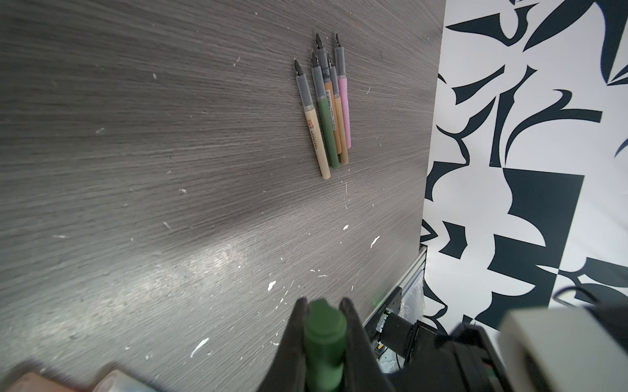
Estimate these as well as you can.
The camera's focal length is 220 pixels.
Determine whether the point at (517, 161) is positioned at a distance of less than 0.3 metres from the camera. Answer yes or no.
no
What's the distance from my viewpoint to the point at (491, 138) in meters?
Roughly 0.548 metres.
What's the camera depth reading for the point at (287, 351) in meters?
Maybe 0.064 metres.
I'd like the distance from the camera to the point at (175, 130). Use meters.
The point at (175, 130) sits about 0.150 metres away.
